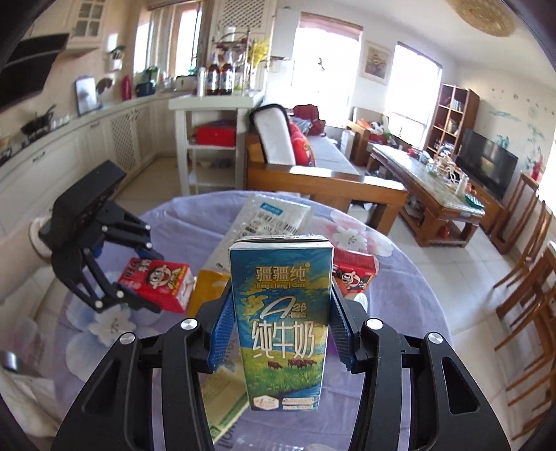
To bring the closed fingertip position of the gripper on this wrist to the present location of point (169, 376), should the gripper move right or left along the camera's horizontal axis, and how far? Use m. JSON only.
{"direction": "left", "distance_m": 0.034}

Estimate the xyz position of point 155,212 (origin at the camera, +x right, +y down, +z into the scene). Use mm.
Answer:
(-225, -36, 348)

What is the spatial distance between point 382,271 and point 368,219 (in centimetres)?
97.9

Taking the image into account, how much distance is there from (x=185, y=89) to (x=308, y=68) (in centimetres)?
191.4

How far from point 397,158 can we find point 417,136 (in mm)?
2225

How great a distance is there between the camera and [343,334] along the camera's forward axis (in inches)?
3.08

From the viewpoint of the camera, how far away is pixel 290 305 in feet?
0.321

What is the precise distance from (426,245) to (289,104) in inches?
111.35

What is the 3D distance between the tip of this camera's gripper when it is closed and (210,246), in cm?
20.5

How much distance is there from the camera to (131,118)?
1581 millimetres

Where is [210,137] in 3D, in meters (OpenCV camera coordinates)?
(-0.363, -0.511, 1.039)

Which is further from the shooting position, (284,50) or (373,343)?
(284,50)

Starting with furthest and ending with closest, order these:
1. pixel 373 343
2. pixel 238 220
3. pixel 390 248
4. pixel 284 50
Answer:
pixel 284 50 → pixel 390 248 → pixel 238 220 → pixel 373 343

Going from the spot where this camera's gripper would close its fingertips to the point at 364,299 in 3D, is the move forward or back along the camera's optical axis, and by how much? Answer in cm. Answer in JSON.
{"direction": "forward", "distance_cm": 10.2}

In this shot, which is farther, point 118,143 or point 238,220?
point 118,143

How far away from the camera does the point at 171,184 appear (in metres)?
1.864

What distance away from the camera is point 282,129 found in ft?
2.919

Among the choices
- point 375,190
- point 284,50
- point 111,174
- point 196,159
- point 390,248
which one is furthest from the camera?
point 284,50

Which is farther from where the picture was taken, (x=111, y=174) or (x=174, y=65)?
(x=174, y=65)

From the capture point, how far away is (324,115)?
3.124 meters

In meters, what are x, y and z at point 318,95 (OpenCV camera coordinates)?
(0.645, -2.186, 2.902)

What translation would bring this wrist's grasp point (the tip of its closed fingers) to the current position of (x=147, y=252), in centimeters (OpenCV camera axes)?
(-14.4, -1.5, 7.5)

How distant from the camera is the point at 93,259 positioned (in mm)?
141

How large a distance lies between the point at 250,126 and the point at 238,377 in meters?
1.055

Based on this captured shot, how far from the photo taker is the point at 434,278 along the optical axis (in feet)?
4.133

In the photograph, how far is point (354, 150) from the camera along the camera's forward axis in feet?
9.206

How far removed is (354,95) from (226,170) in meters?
2.856
